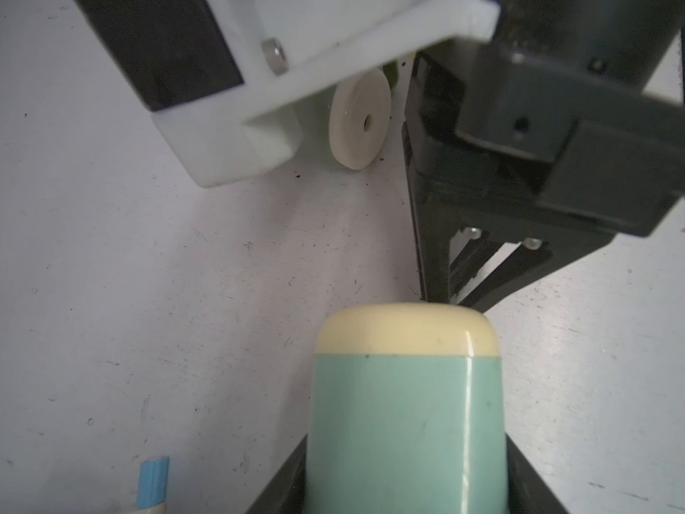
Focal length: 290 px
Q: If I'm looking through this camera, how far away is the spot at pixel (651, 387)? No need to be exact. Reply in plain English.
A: Its depth is about 111 millimeters.
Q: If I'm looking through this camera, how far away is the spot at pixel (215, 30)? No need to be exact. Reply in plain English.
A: Its depth is about 70 millimeters.
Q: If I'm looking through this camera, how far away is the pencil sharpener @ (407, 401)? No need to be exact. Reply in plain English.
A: Its depth is about 66 millimeters.
